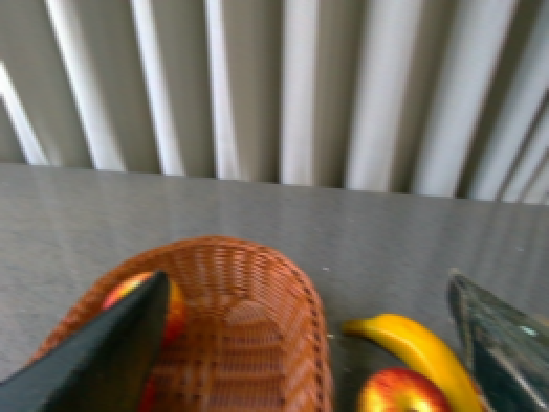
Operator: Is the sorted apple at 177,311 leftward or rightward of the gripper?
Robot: Left.
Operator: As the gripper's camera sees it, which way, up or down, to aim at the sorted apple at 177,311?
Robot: Down.
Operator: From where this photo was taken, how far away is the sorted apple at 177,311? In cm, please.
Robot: ~32.0 cm.
